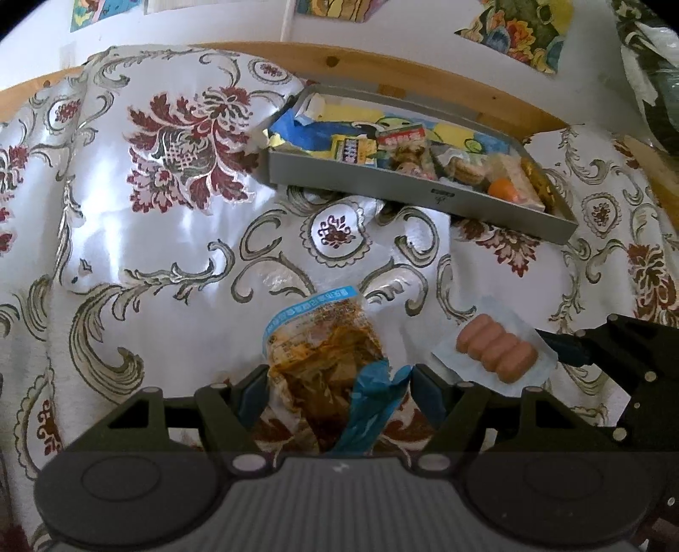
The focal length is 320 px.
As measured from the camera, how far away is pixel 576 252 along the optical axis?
1.027 ft

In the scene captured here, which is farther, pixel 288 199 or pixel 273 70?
pixel 273 70

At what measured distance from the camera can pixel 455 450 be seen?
0.207ft

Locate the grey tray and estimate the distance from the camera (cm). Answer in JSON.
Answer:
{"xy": [425, 191], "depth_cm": 28.7}

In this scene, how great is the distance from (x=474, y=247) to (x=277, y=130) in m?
0.236

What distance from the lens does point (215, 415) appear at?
79 mm

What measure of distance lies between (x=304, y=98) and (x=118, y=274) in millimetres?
349

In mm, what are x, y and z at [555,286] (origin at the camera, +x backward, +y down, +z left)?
(-289, -9, -234)

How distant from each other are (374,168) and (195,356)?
8.58 inches

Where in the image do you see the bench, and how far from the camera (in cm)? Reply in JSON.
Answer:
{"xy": [170, 238], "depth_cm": 23.0}

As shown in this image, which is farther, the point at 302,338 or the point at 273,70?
the point at 273,70

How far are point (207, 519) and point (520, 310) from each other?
30.4 centimetres

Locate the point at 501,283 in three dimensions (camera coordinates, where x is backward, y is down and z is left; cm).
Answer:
(-28.2, -1.1, -15.6)

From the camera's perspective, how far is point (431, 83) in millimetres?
430

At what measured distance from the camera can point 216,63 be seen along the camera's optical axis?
0.981ft

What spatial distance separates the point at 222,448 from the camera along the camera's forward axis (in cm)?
6.4

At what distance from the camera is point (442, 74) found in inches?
16.44

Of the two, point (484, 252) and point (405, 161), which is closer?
point (484, 252)

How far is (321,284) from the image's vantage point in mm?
238
